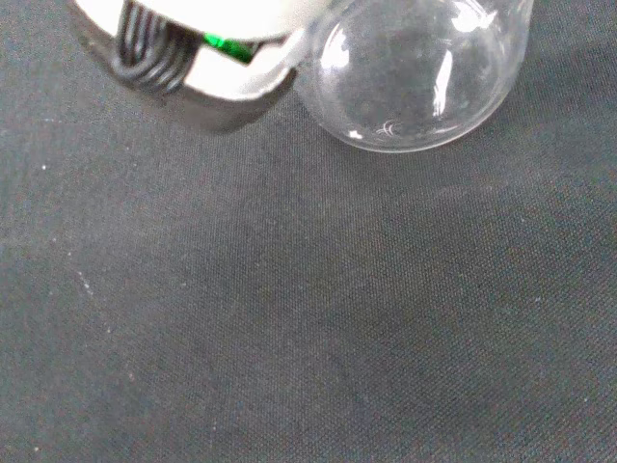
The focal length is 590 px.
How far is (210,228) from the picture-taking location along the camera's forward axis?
16.3 cm

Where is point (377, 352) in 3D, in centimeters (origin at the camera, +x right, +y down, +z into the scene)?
(1.6, 2.8, 13.8)

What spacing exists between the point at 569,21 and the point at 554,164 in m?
0.050

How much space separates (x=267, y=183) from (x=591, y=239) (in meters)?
0.084

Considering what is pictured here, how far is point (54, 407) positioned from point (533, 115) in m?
0.145

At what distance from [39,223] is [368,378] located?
0.107 m

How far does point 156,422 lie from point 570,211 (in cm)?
11.2

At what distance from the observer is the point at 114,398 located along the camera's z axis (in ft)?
0.477

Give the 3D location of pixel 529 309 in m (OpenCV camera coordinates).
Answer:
(0.050, 0.018, 0.136)

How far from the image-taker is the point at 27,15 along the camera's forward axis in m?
0.222

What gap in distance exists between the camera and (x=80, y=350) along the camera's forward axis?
0.502 feet

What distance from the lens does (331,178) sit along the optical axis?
163mm

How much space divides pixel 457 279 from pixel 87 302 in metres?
0.097

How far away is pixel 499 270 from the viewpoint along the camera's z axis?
0.465 ft

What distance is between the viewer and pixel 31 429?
145mm

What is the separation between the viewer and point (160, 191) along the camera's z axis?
172 mm

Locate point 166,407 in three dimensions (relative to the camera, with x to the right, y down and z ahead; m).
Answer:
(-0.035, 0.042, 0.142)

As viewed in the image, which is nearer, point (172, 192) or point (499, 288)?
point (499, 288)

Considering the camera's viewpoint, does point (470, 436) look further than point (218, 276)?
No

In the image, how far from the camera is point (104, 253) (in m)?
0.166
